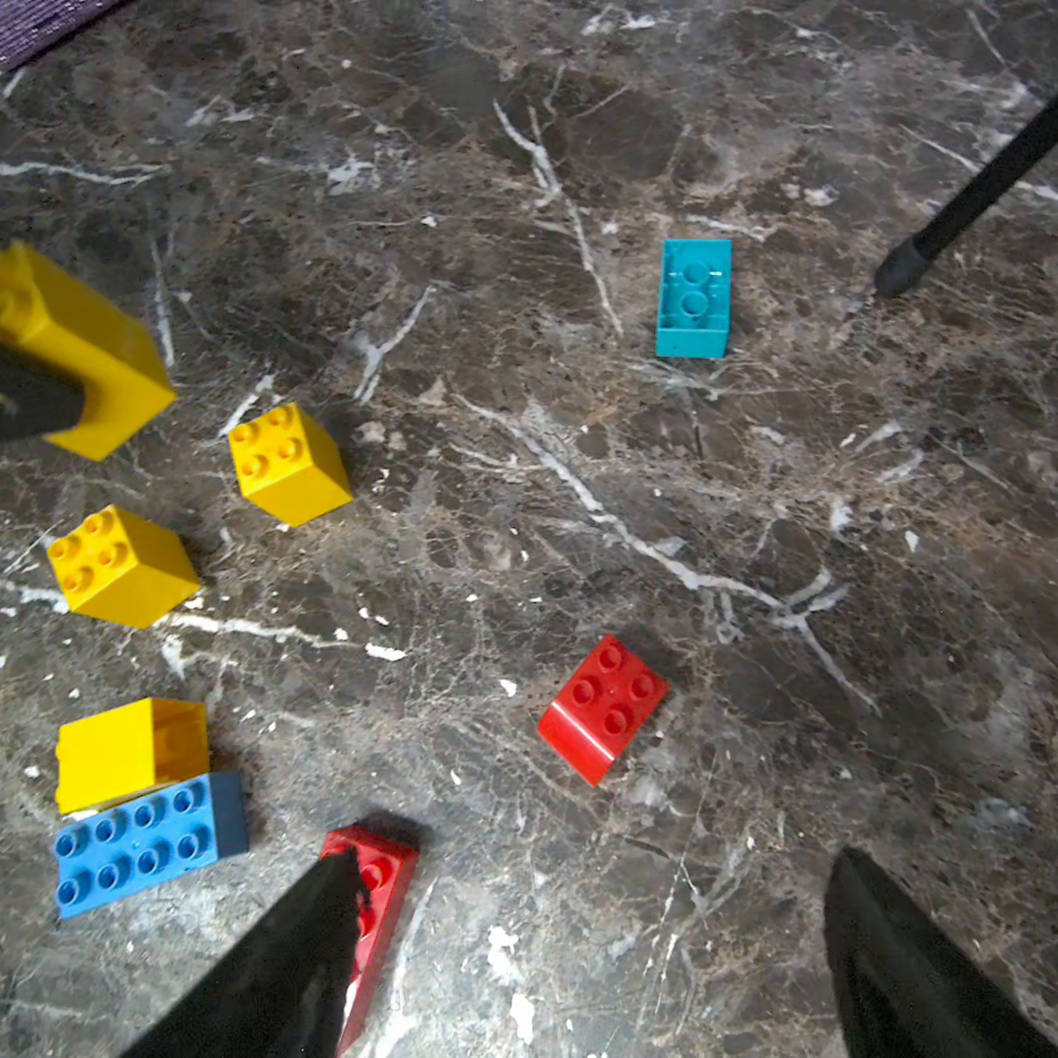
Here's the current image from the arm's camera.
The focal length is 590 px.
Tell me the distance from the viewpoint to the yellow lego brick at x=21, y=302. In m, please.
0.150 m
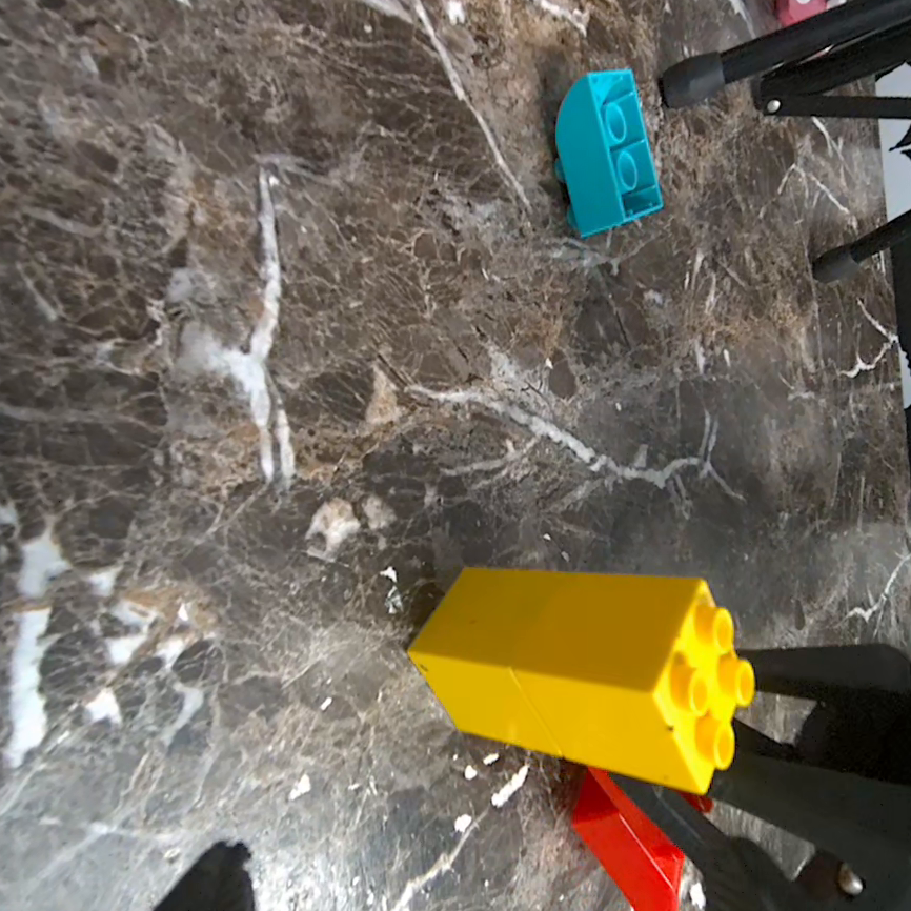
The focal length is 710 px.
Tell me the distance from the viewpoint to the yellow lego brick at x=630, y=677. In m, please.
0.149 m
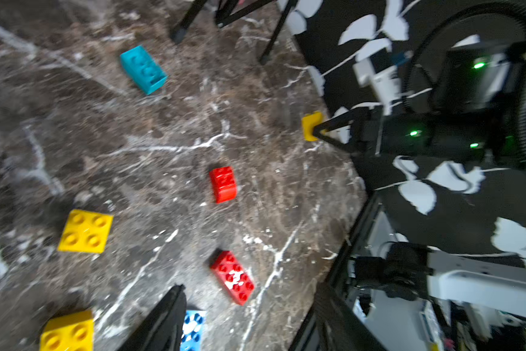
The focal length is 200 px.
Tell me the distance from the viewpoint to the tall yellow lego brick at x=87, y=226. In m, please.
0.182 m
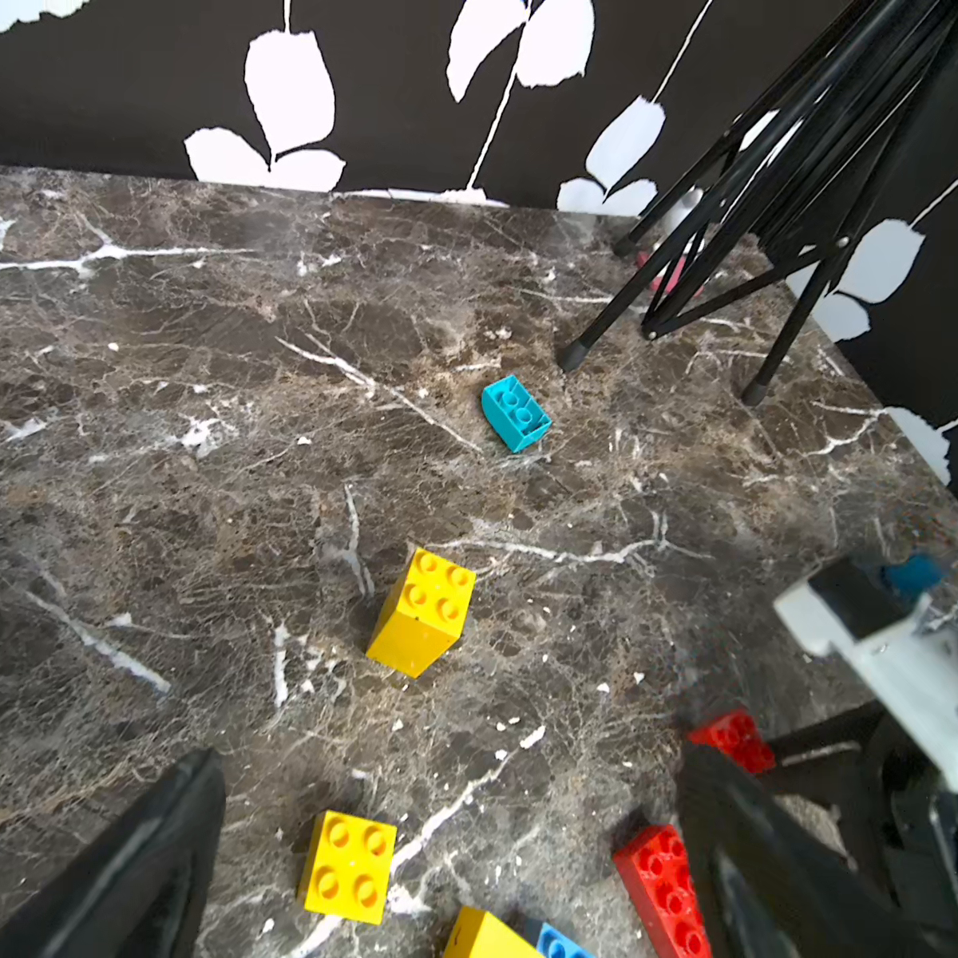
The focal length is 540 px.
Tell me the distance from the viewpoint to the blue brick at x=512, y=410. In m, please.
0.403 m
